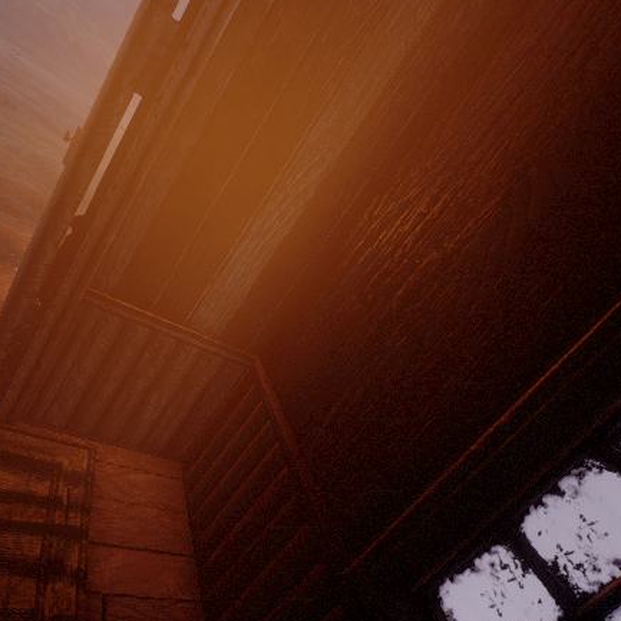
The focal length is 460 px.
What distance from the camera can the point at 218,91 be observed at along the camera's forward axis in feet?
6.20

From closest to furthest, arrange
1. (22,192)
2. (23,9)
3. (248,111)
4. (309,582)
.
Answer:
(309,582)
(248,111)
(22,192)
(23,9)

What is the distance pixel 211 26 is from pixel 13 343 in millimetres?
1659

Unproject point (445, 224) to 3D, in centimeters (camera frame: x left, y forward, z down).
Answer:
(-53, 195, -34)

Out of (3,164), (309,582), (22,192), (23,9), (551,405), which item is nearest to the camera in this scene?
(551,405)

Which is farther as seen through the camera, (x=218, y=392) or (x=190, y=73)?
(x=218, y=392)

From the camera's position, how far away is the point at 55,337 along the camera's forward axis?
2042 mm

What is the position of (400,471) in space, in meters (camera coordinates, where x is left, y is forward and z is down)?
(-0.31, 1.62, 0.57)

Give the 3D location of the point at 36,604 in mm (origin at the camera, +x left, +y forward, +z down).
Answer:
(1038, 1581, 1114)

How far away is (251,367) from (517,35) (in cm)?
196

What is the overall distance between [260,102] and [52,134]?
11485mm

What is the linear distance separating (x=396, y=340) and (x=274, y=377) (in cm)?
80

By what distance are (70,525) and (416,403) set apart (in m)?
1.62

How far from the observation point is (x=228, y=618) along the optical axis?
1892 mm

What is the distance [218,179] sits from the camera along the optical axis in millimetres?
2061

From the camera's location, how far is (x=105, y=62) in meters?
23.5

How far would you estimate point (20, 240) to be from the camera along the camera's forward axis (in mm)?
5768

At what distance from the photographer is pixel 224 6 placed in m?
1.69

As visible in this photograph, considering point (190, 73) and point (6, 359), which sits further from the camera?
point (6, 359)

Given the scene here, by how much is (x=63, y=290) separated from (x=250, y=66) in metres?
1.24

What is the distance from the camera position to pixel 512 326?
154 centimetres

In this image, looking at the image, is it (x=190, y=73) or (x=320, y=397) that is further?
(x=320, y=397)

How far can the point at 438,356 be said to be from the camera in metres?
1.70
